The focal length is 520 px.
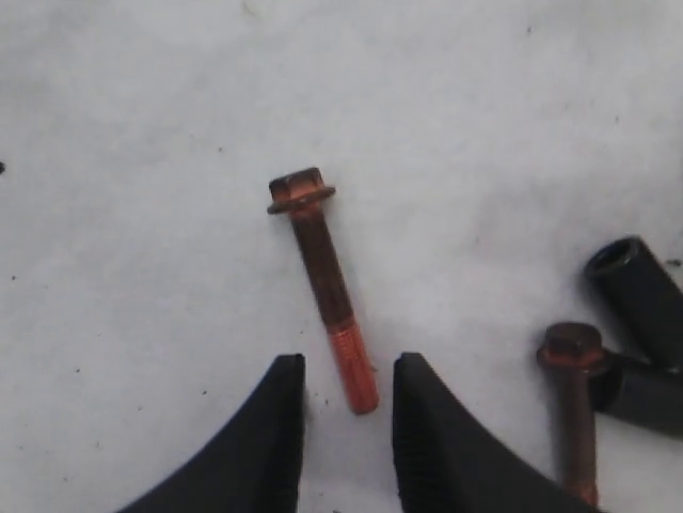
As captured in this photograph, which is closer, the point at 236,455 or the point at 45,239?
the point at 236,455

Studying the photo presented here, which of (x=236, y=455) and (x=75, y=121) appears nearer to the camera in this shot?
(x=236, y=455)

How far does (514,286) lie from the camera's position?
174 millimetres

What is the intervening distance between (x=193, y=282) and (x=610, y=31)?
154mm

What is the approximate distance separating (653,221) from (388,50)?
0.101 m

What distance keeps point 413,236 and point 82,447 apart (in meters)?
0.136

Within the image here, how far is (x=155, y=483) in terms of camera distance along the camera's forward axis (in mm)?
185

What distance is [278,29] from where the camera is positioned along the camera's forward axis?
0.163 meters

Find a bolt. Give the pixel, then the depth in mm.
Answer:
(321, 284), 163 mm

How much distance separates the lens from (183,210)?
0.564 ft

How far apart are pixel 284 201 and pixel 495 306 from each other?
78 mm

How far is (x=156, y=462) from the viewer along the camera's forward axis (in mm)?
184

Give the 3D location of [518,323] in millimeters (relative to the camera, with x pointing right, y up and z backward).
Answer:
(57, -30, -175)

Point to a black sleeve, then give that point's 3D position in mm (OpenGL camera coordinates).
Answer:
(635, 289), at (86, -17, -157)

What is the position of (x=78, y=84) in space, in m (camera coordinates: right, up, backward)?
(-0.085, 0.046, -0.167)

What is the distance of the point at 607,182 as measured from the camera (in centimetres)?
16.8

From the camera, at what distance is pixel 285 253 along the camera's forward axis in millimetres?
173

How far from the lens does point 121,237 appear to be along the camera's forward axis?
6.83 inches
